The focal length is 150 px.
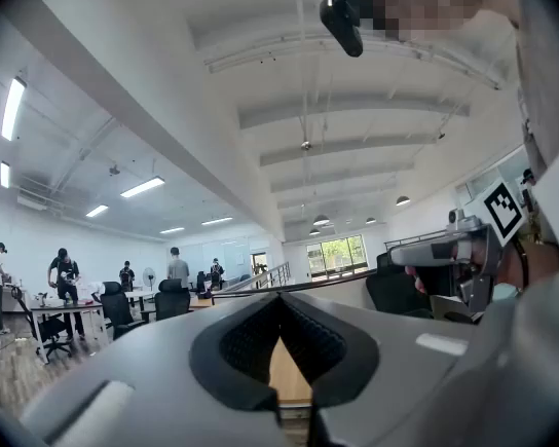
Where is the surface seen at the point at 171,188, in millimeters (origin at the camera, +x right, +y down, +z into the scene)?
(-3162, -1007, 3932)

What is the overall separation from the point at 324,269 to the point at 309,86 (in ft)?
18.704

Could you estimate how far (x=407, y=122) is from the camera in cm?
287.8

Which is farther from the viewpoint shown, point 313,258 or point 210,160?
point 313,258

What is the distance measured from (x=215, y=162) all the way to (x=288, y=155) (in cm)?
272.5

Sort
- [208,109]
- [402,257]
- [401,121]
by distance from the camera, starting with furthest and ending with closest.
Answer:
[401,121] → [208,109] → [402,257]

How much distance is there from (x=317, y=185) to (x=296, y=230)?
2036 mm

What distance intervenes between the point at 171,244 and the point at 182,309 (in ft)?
18.554

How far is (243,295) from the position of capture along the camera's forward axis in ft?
4.138

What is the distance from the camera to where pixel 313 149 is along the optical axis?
3.704 meters

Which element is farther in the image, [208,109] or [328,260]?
[328,260]

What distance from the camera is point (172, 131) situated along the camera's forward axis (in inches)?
33.93

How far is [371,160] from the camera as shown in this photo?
455.4 centimetres

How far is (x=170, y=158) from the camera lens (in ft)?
3.508

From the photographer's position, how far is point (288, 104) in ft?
7.594

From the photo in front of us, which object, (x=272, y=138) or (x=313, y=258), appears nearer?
(x=272, y=138)

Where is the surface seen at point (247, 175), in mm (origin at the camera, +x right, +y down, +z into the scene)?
(-590, -879, 2710)

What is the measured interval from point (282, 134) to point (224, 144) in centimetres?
182.5

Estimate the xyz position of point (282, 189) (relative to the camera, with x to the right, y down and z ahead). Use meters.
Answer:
(0.087, -1.185, 5.307)

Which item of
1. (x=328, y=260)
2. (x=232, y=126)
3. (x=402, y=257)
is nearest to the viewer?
(x=402, y=257)

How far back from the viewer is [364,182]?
556.5 cm

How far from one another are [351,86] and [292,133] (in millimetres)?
1542

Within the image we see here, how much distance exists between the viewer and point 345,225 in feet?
20.172
